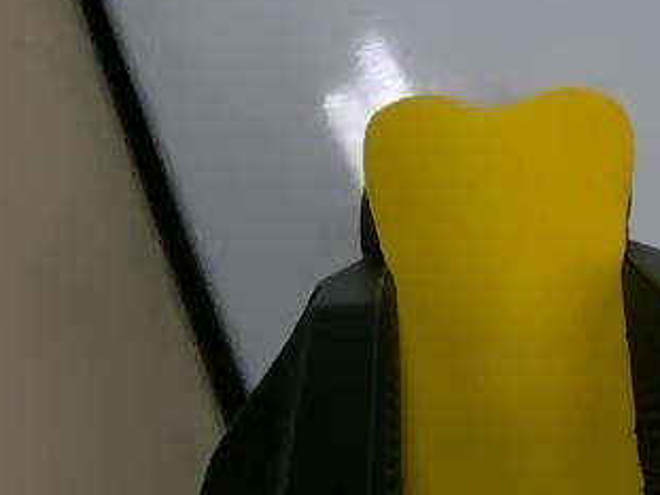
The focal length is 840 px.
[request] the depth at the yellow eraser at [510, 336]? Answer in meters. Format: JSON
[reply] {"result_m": 0.087}
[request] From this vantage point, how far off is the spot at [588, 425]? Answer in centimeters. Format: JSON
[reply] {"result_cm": 8.3}
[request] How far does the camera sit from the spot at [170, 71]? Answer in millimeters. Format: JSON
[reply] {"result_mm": 133}
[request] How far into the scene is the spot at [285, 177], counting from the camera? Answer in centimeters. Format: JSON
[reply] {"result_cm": 12.5}
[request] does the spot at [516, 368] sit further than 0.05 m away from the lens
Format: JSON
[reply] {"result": true}
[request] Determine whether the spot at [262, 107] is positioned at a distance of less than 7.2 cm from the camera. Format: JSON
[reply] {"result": false}
